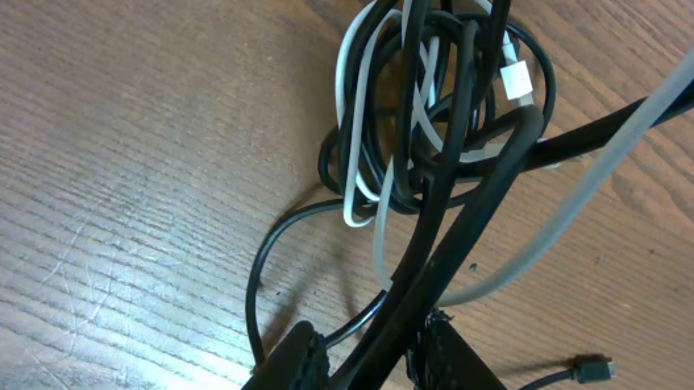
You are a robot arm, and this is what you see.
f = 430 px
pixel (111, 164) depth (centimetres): 19.2
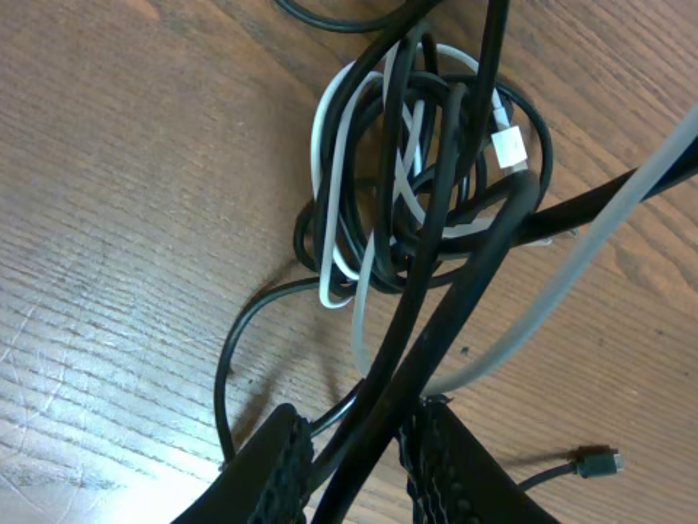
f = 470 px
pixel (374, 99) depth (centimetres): 18.8
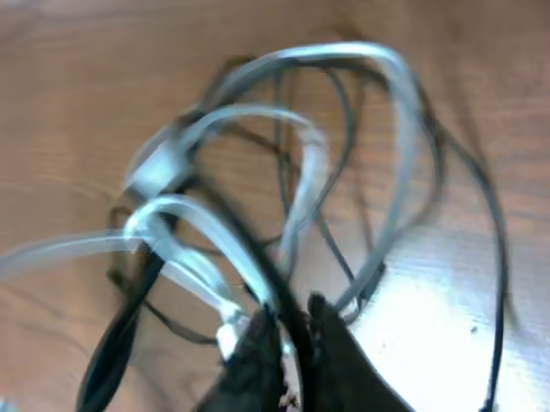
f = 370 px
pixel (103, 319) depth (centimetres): 52.8
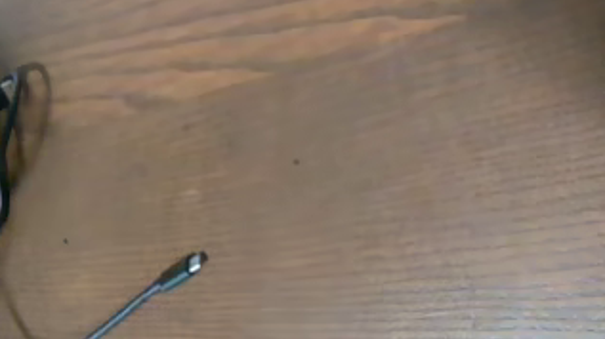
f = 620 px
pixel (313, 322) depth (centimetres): 29.0
